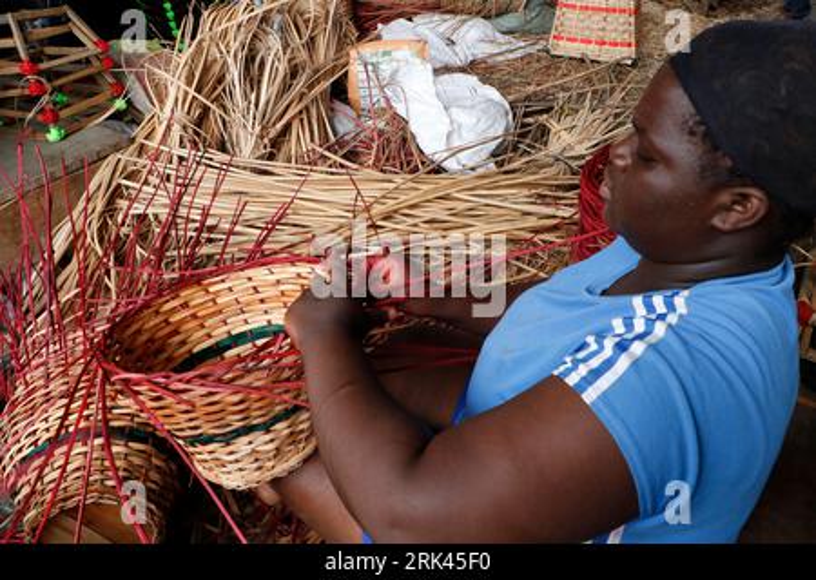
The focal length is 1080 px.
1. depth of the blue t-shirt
4.2ft
